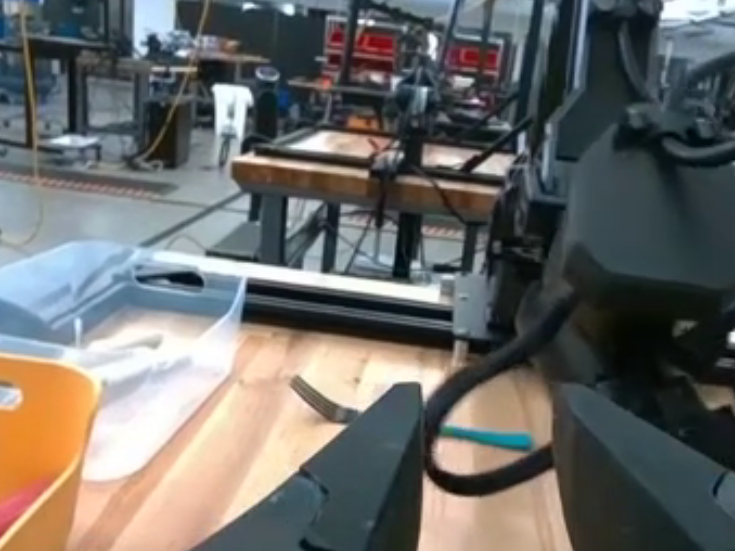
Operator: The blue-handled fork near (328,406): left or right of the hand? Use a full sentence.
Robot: Compared with the jaws, the blue-handled fork near (328,406) is off to the left.
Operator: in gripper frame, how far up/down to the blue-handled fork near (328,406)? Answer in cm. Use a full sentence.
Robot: The gripper's vertical error to the blue-handled fork near (328,406), expressed in its own frame, is 19.0 cm down.
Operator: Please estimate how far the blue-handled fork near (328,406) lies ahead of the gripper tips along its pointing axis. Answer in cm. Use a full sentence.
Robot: Ignoring sideways offset, the blue-handled fork near (328,406) is ahead of the fingertips along the gripper's axis by 34.5 cm.
